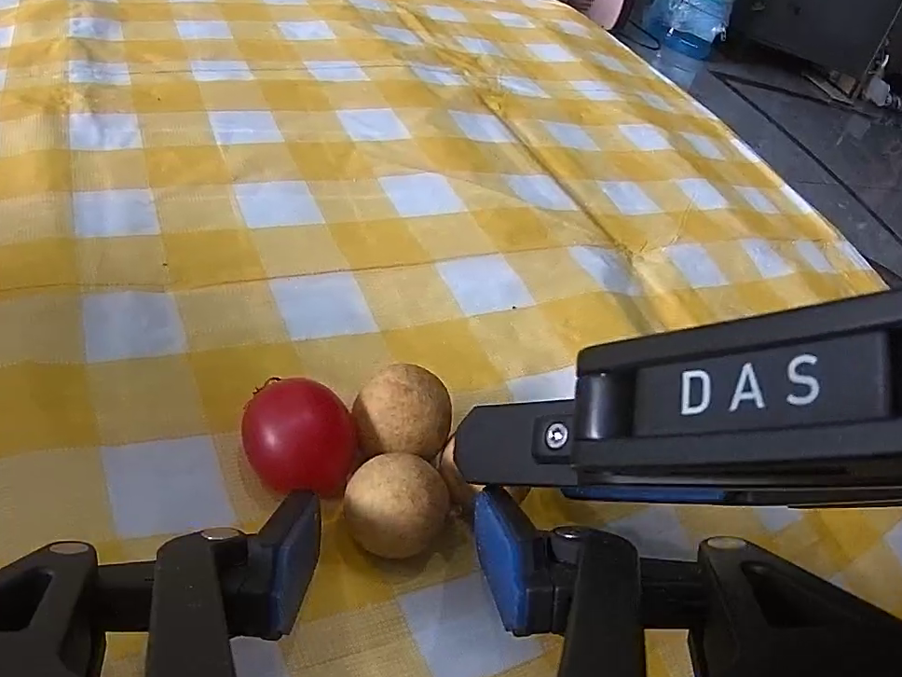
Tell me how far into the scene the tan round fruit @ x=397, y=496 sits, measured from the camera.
161 millimeters.
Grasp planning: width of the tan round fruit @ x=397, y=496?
25 millimeters.
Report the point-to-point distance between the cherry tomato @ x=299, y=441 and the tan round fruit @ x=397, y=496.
28 millimeters.
